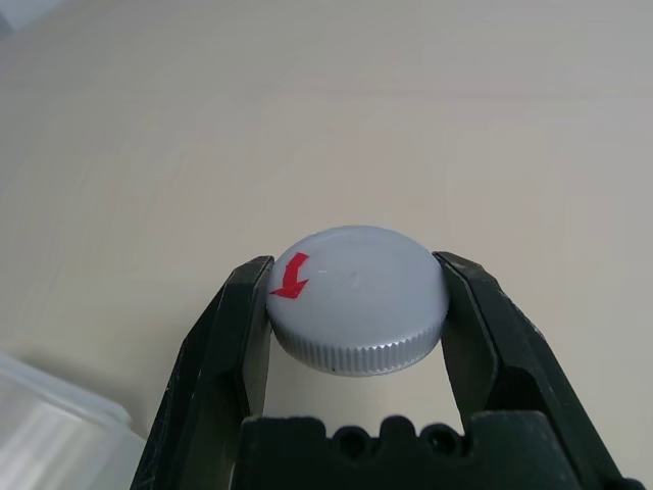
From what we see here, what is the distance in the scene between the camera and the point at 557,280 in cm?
23.4

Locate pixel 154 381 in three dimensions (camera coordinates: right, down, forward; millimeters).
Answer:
(-93, 77, 226)

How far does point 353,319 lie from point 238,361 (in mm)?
32

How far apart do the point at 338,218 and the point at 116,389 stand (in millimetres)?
178

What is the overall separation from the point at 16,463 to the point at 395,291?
0.749ft

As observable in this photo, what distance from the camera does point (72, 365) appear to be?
0.243 metres

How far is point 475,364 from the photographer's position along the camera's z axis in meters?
0.089

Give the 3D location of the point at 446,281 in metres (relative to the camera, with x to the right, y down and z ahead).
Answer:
(0.035, 0.010, 0.111)

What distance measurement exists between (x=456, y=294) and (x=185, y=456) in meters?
0.073

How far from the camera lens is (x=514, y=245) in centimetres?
25.6

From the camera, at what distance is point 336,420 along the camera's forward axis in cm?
20.6

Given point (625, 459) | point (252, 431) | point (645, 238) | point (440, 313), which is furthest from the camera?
point (645, 238)

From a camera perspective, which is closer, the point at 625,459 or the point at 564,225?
the point at 625,459

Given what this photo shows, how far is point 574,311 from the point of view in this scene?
0.722 ft

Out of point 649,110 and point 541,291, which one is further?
point 649,110

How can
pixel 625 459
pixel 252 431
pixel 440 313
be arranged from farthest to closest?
pixel 625 459
pixel 440 313
pixel 252 431

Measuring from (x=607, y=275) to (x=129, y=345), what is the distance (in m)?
0.289

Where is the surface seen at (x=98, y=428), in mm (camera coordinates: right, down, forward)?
(-119, 99, 214)

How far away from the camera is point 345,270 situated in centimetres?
11.1

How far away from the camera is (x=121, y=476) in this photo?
0.640 ft

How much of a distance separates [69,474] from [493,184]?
316 millimetres

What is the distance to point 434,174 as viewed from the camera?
314 millimetres

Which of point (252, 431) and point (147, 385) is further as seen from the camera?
point (147, 385)
